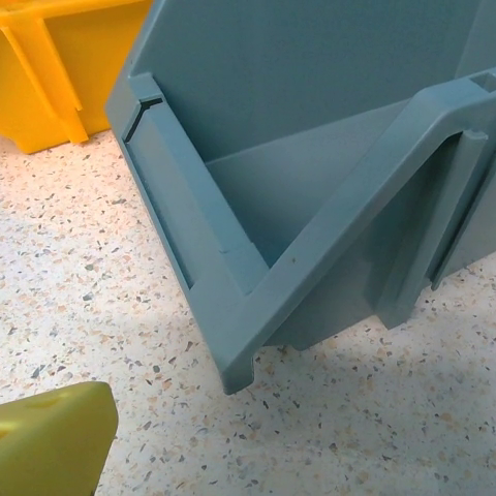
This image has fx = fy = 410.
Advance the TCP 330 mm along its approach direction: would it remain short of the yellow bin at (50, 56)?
no
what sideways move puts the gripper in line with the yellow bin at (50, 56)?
left by 13.3 cm
